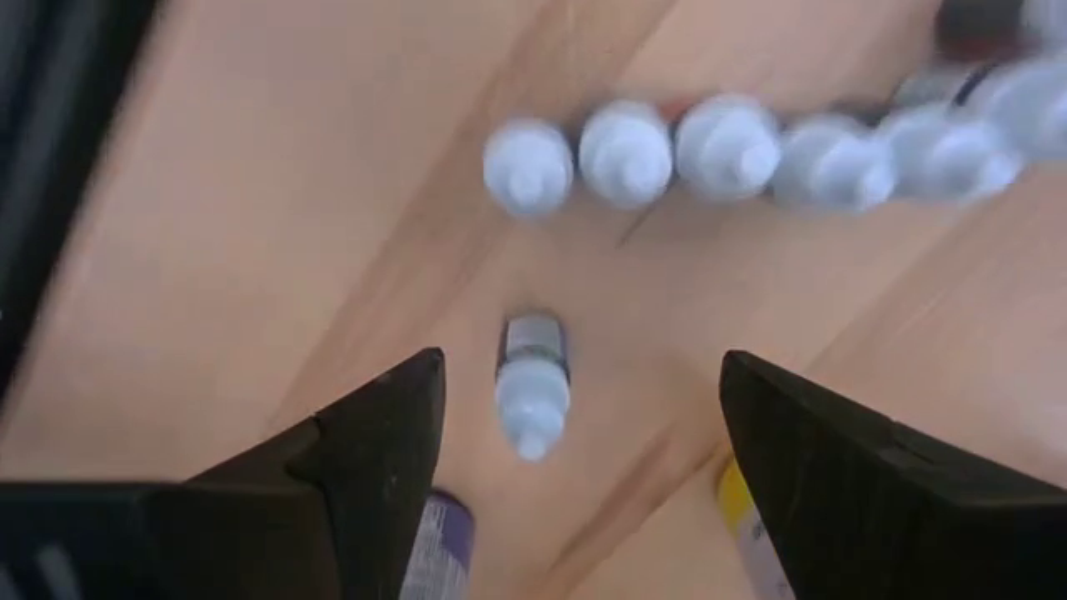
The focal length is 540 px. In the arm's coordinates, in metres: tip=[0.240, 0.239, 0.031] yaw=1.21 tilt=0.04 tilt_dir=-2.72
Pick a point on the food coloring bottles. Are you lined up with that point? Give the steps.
Food coloring bottles: at (727, 154)
Where the gripper would land: (573, 317)
Gap right in the picture ≈ 0.023 m
Gap up in the picture ≈ 0.047 m
Picture right, in the arm's axes = (cos(yaw), sin(yaw)) = (cos(1.21), sin(1.21)) = (0.353, 0.936)
Picture up, in the arm's axes = (-sin(yaw), cos(yaw)) = (-0.936, 0.353)
Move = gap right * picture right + gap up * picture up = 0.023 * (0.353, 0.936) + 0.047 * (-0.936, 0.353) = (-0.036, 0.038) m
Target = tip + move = (0.240, 0.239) + (-0.036, 0.038) = (0.204, 0.277) m
Length of the move = sqrt((-0.036)^2 + 0.038^2) = 0.052 m
Lined up (within 0.02 m)? 0.052 >= 0.02, so no
